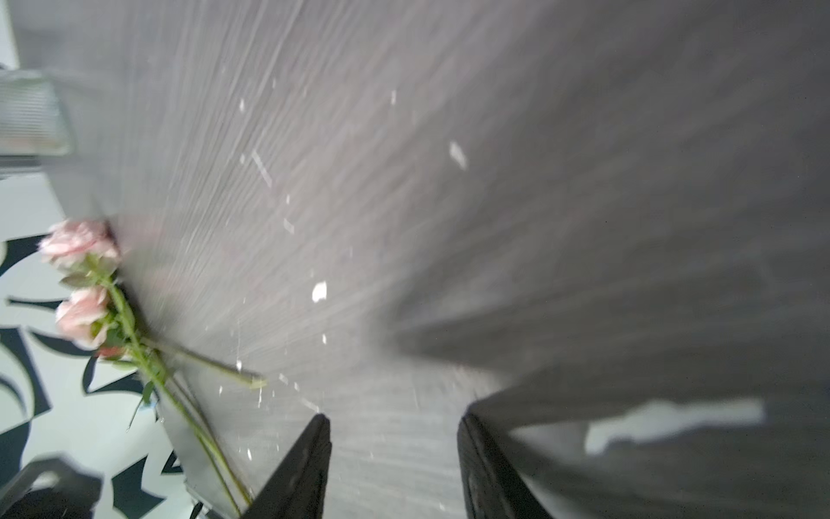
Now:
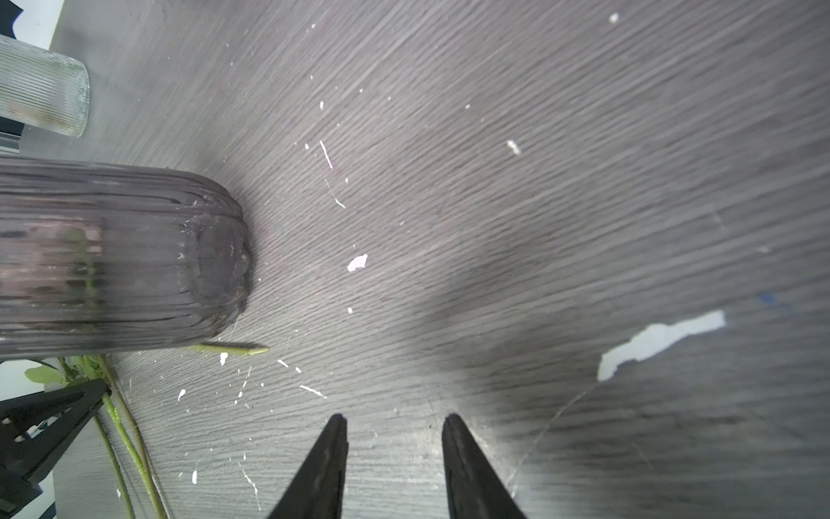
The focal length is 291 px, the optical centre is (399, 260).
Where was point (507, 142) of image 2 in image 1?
[450, 149]
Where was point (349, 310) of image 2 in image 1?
[324, 340]
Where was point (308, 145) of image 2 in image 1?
[243, 157]
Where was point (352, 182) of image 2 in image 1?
[294, 203]
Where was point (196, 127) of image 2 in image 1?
[148, 140]
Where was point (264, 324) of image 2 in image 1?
[259, 343]
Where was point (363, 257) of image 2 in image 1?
[323, 287]
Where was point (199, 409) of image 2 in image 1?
[236, 406]
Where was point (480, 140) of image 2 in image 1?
[417, 147]
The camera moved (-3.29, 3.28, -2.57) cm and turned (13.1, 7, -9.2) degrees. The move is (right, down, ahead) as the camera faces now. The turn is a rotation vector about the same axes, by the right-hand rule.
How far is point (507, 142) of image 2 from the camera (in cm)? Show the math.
Match in image 1: (450, 149)
Lens distortion: small
Corrected for the turn = (450, 149) rotated by (-13.1, -7, 9.2) degrees = (423, 227)
Disparity in y = 227 - 142 = 85 px
Pixels from centre = 227 - 260 = -33 px
Depth = (focal length * move down - pixels from centre * move ahead) / disparity = (291 * 3.28 - (-33) * (-2.57)) / 85 = (954.48 - 84.81) / 85 = 869.67 / 85 = 10.2 cm
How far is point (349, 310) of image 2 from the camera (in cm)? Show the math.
Match in image 1: (324, 340)
Lens distortion: small
Corrected for the turn = (324, 340) rotated by (-13.1, -7, 9.2) degrees = (256, 405)
Disparity in y = 405 - 310 = 95 px
Pixels from centre = 405 - 260 = 145 px
Depth = (focal length * move down - pixels from centre * move ahead) / disparity = (291 * 3.28 - 145 * (-2.57)) / 95 = (954.48 - (-372.65)) / 95 = 1327.13 / 95 = 14.0 cm
